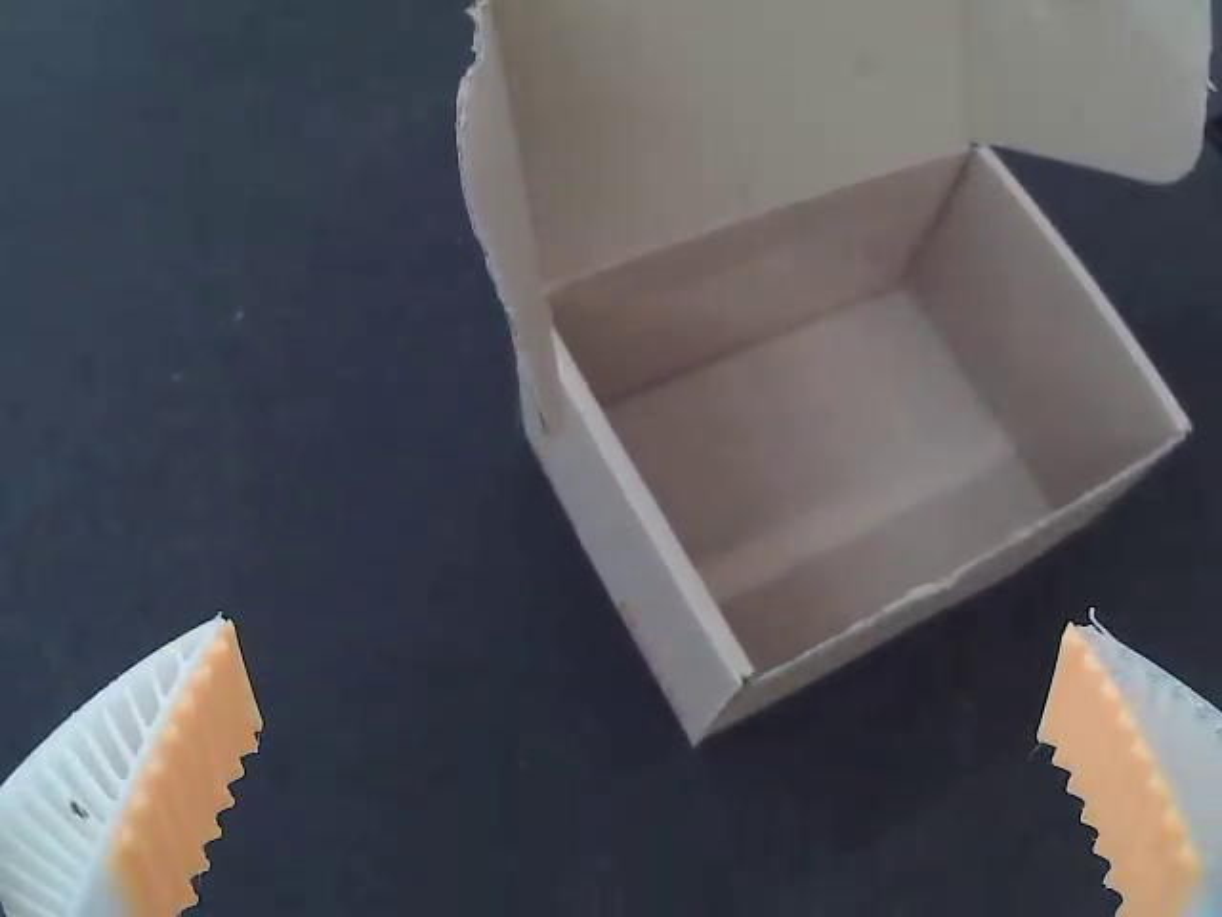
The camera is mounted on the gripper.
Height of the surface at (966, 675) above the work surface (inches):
0.0
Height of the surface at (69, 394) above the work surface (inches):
0.0
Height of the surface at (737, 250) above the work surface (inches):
2.9
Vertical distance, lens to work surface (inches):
13.3
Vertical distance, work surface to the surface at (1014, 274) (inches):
2.6
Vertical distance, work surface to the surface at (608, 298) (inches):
2.9
